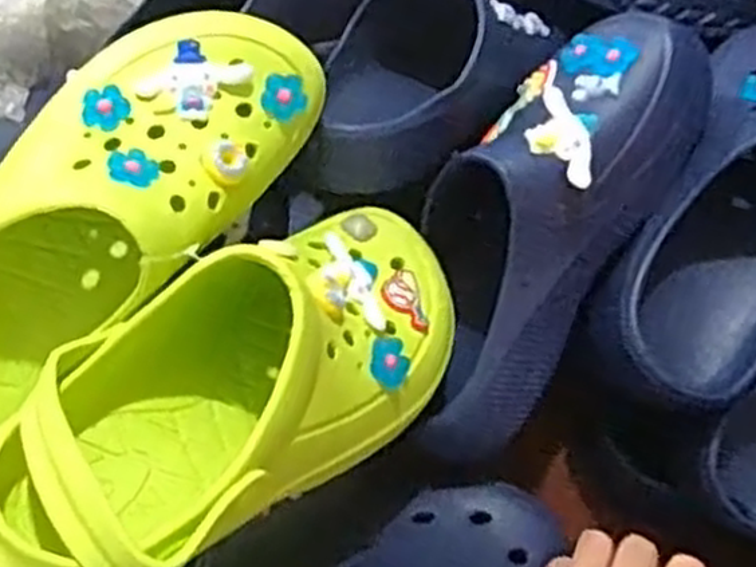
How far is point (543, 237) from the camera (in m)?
0.489
